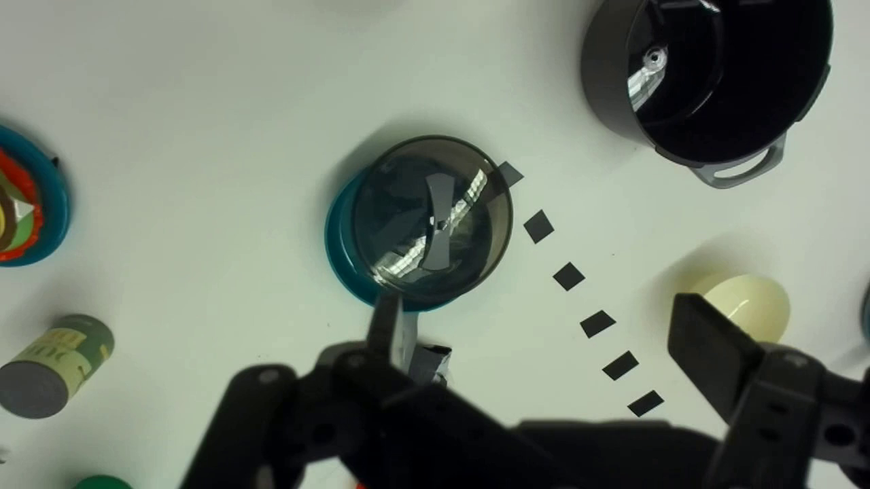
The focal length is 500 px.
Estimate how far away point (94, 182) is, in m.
0.331
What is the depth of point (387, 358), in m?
0.123
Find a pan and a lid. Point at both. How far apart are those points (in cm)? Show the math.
Pan: at (341, 251), depth ≈ 35.6 cm
Lid: at (435, 221), depth ≈ 32.8 cm
Gap in the image plane ≈ 7.0 cm
Depth gap = 35.6 - 32.8 = 2.8 cm
Total distance = √(gap in the image plane² + depth gap²) = √(7.0² + 2.8²) = 7.5 cm
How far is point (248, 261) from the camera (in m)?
0.362
